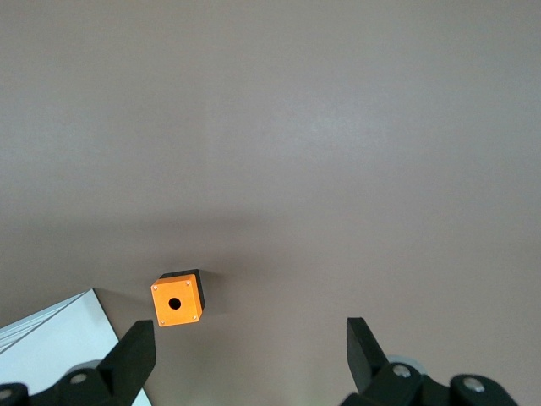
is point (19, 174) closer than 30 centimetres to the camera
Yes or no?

no

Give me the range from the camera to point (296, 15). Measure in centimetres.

56.8 centimetres

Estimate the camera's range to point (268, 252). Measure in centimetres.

62.4 centimetres

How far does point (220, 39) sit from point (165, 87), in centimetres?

13.0 centimetres

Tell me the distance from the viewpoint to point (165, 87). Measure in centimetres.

58.5 centimetres

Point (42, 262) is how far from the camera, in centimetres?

62.5 centimetres

